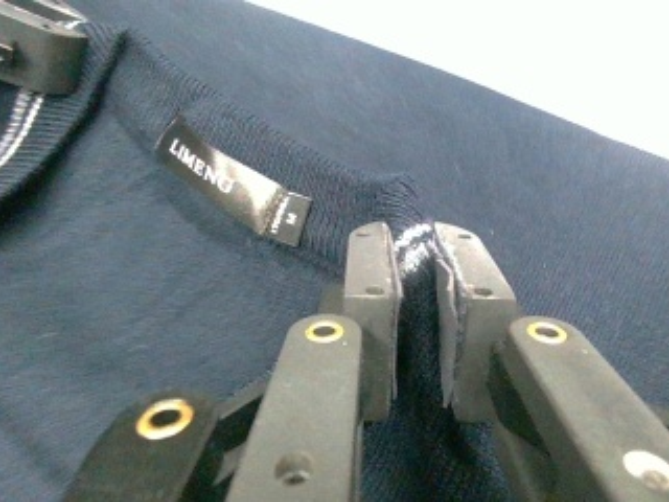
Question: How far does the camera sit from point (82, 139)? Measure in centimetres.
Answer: 18.3 cm

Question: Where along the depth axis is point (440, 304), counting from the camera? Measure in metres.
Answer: 0.091 m

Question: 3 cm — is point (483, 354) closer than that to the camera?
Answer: Nope

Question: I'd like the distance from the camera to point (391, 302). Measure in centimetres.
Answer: 7.6 cm

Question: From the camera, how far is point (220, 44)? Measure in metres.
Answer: 0.234 m

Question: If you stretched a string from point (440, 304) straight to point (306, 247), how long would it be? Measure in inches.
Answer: 2.1 in

